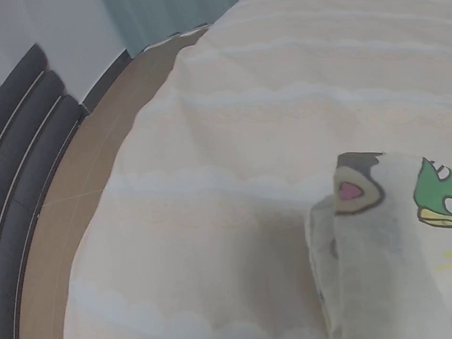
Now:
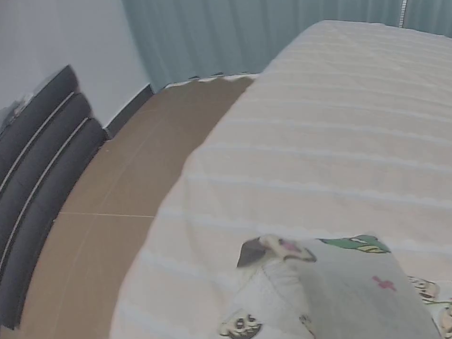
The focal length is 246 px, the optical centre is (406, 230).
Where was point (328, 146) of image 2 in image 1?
[410, 12]
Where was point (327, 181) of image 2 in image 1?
[433, 42]
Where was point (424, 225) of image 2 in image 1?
out of view
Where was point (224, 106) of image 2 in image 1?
hidden
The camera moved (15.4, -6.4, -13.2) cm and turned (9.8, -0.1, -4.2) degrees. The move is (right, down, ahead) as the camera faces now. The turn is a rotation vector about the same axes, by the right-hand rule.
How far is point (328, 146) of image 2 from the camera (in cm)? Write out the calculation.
Match in image 1: (410, 12)
Lens distortion: too large to triangulate
Estimated depth: about 39.3 cm
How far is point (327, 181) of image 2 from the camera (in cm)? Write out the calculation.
Match in image 1: (433, 42)
Lens distortion: too large to triangulate
Estimated depth: about 35.2 cm
